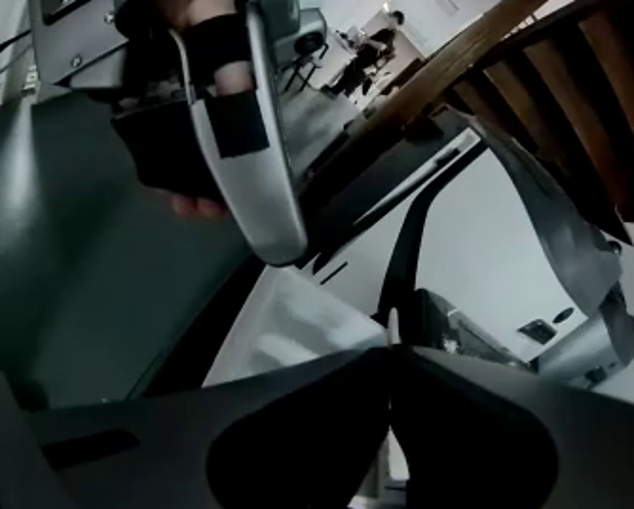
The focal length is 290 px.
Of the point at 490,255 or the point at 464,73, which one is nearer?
the point at 490,255

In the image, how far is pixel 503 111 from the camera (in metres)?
1.274

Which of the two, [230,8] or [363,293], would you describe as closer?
[230,8]

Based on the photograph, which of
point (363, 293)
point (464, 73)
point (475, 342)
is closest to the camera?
point (475, 342)

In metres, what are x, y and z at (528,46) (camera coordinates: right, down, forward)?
(0.830, -0.843, 0.761)

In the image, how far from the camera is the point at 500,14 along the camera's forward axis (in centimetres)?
87.7

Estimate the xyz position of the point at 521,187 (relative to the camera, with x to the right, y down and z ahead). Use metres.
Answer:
(0.353, -0.111, 0.407)

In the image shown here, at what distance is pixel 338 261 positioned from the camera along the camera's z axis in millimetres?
739

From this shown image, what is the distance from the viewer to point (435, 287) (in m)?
0.498

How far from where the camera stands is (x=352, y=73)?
384.0 centimetres

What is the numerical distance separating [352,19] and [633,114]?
418.0cm

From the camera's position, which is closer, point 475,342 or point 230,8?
point 230,8

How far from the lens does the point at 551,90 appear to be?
2.745ft

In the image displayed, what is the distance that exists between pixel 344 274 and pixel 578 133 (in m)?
1.298

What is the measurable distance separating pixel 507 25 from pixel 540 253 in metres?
1.311

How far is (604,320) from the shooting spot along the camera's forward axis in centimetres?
65.2

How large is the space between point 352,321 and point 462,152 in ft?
1.583

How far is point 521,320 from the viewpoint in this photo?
45.4cm

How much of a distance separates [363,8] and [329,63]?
1266mm

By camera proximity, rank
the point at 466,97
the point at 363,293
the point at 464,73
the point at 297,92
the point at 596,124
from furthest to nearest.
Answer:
the point at 297,92 > the point at 466,97 > the point at 464,73 > the point at 596,124 > the point at 363,293

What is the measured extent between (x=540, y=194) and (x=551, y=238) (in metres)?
0.083

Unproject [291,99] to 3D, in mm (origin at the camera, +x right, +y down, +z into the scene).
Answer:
(-343, -1676, 2913)

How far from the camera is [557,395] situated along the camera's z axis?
5.0cm
